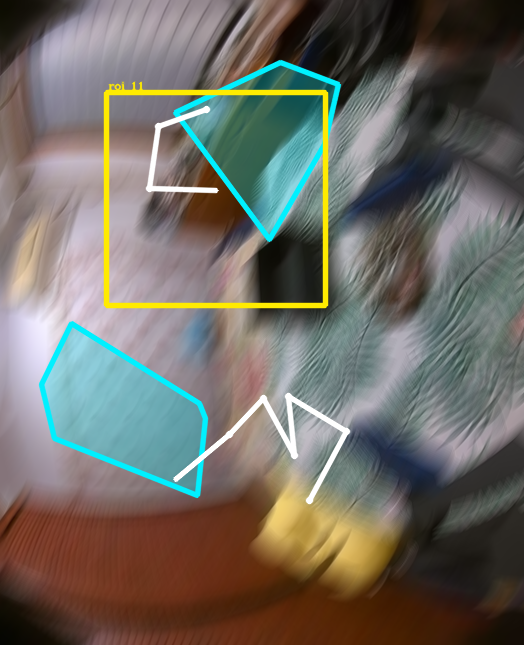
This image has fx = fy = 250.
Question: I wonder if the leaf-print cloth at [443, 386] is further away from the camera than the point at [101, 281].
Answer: no

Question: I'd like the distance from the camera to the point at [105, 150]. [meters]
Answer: 1.30

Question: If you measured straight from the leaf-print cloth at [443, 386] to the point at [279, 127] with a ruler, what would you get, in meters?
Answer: 1.48

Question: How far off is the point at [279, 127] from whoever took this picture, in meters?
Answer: 1.09

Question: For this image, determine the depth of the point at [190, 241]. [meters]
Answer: 2.24

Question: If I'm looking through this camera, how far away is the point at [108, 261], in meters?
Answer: 1.80

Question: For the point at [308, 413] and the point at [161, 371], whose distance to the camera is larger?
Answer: point at [161, 371]

